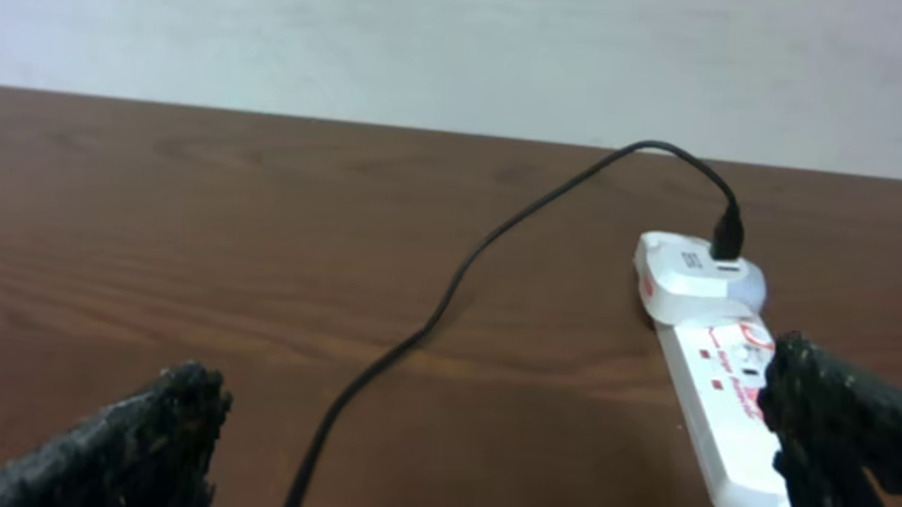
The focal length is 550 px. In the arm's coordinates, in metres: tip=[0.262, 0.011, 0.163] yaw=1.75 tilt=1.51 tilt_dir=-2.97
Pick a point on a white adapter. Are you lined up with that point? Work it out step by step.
White adapter: at (702, 294)
Spot straight below the gripper: below the image
Offset right in the image ≈ 0.142 m
Offset up in the image ≈ 0.191 m
Image right, in the arm's axes = (cos(yaw), sin(yaw)) = (cos(1.75), sin(1.75)) = (-0.178, 0.984)
Image up, in the arm's axes = (-sin(yaw), cos(yaw)) = (-0.984, -0.178)
Move = offset right × image right + offset up × image up = 0.142 × (-0.178, 0.984) + 0.191 × (-0.984, -0.178) = (-0.213, 0.106) m
Goal = tip + move = (0.262, 0.011) + (-0.213, 0.106) = (0.049, 0.117) m
Length of the move = √((-0.213)² + 0.106²) = 0.238 m
Lined up (within 0.02 m)? 0.238 ≥ 0.02, so no
